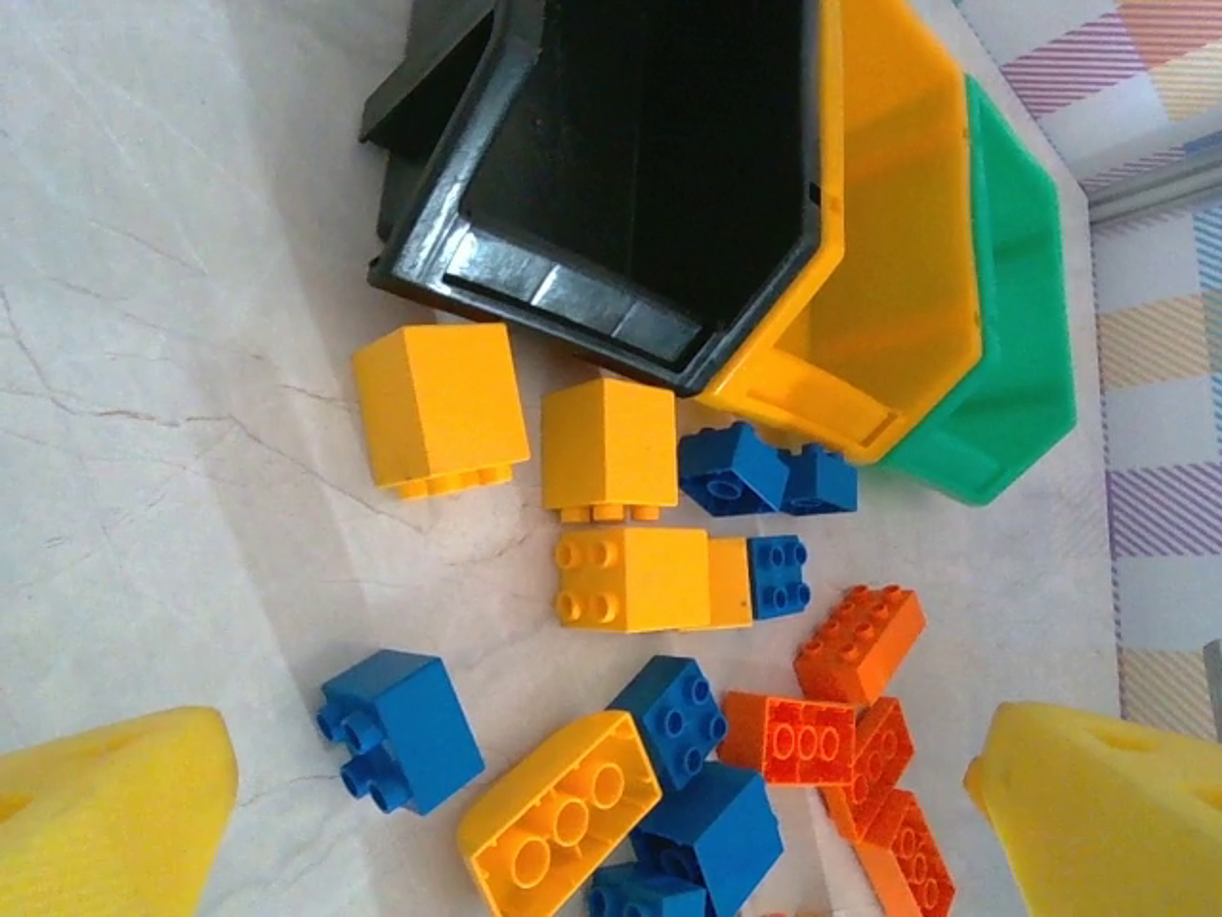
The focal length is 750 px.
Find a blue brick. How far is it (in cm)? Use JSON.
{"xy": [392, 707], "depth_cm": 17.1}
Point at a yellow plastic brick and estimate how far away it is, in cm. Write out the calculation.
Position in the image: (541, 830)
Edge pixels: (514, 768), (603, 857)
Size in pixels = sqrt((603 - 514)^2 + (857 - 768)^2) = 126 px
Actual size: about 3.7 cm
Distance = focal length * actual size / size in pixels = 750 * 3.7 / 126 = 22.0 cm
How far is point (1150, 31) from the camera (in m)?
0.615
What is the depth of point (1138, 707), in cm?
68.7
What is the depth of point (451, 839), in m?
0.210
